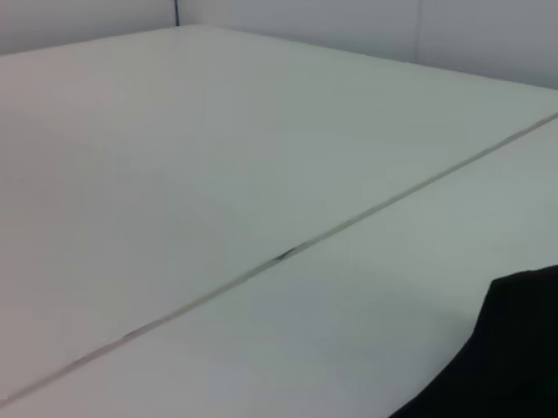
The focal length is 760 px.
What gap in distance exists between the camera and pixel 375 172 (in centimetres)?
57.7

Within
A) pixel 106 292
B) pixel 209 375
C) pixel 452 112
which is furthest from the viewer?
pixel 452 112

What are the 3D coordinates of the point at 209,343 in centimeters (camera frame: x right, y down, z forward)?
(-3.3, 6.5, 36.7)

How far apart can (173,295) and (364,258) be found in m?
0.115

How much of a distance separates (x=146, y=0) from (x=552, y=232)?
0.758 metres

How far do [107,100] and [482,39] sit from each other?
0.420 metres

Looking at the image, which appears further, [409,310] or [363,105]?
[363,105]

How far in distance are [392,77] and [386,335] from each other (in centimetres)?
51.7

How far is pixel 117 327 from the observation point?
0.383m

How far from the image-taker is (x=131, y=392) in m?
0.334

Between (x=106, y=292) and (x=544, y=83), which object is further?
(x=544, y=83)

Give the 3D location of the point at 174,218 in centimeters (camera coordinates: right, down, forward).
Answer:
(-6.8, 0.6, 50.3)

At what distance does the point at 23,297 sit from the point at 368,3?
0.652m

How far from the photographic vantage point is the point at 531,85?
2.757 feet

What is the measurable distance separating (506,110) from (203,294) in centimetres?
43.5

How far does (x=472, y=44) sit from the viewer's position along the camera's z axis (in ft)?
2.848

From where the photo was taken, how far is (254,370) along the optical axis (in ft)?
1.140

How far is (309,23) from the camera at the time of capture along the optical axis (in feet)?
3.272

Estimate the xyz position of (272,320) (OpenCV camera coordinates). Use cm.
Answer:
(-0.4, 5.7, 38.7)

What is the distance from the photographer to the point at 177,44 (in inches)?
38.90

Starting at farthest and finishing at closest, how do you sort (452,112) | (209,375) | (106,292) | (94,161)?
(452,112) > (94,161) > (106,292) > (209,375)

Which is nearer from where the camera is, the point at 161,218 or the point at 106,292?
the point at 106,292

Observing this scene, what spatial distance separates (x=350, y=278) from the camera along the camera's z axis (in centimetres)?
42.6
